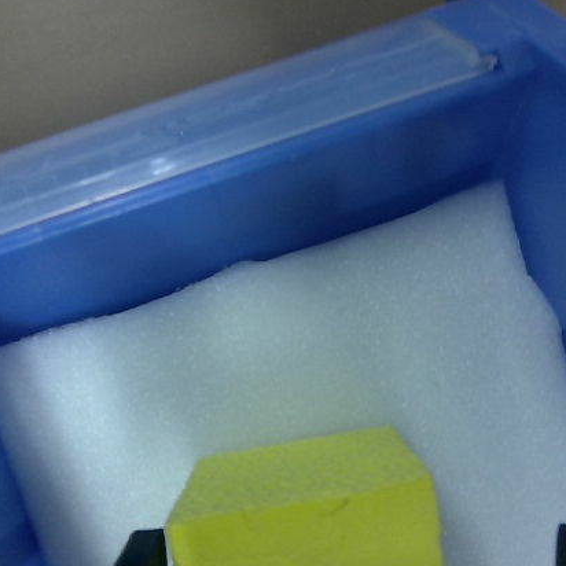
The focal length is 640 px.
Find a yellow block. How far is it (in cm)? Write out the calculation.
Position in the image: (305, 540)
Edges: (175, 562), (439, 532)
Size in pixels = sqrt((439 - 175)**2 + (562 - 532)**2) = 266 px
Real size ~ 5.6 cm
Distance from the camera = focal length * real size / size in pixels = 640 * 5.6 / 266 = 13.5 cm
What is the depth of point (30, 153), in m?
0.175
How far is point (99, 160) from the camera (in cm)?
16.7
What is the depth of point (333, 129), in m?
0.161
